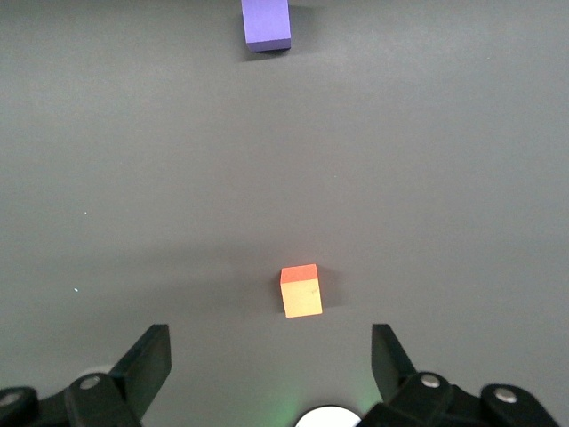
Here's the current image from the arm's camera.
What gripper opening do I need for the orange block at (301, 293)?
That'd be about 6.1 centimetres.

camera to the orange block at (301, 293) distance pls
Roughly 55.2 centimetres.

